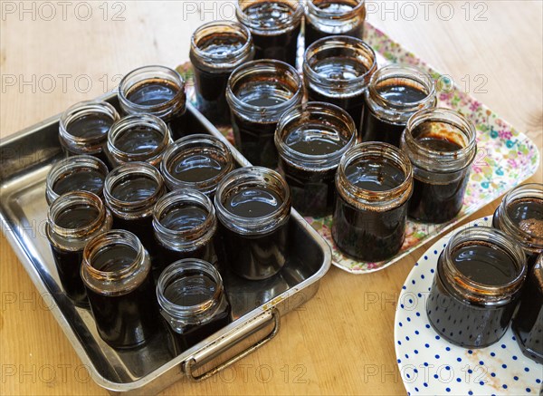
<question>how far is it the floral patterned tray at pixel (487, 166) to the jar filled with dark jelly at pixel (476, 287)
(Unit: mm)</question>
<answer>Approx. 225 mm</answer>
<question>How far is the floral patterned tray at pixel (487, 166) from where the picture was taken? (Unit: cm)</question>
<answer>Approx. 100.9 cm</answer>
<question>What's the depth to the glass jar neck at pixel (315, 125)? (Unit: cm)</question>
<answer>Approx. 95.6 cm</answer>
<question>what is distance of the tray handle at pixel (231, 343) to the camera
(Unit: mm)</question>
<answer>Approx. 871 mm</answer>
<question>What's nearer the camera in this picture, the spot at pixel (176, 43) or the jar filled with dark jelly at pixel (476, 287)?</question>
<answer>The jar filled with dark jelly at pixel (476, 287)</answer>
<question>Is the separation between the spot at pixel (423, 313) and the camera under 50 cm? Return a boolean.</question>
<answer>False</answer>
